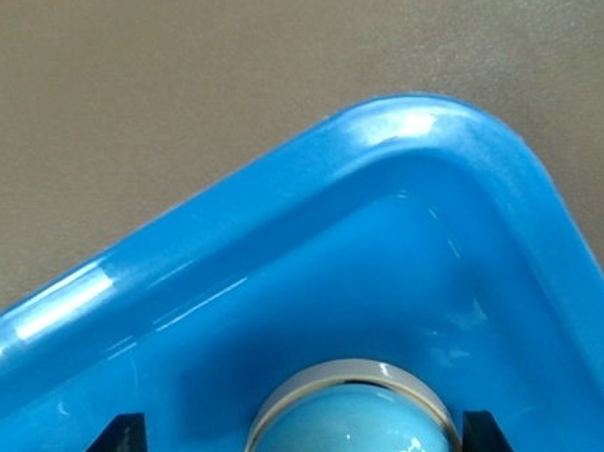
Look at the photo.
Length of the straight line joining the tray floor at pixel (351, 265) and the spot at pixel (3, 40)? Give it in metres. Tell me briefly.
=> About 0.122 m, straight-line.
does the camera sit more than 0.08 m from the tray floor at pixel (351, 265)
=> Yes.
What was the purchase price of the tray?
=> The price of the tray cannot be determined from the photo.
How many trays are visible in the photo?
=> There is one tray visible in the photo.
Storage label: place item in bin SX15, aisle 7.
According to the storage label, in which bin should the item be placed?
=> The item should be placed in bin SX15.
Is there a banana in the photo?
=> No, there is not.
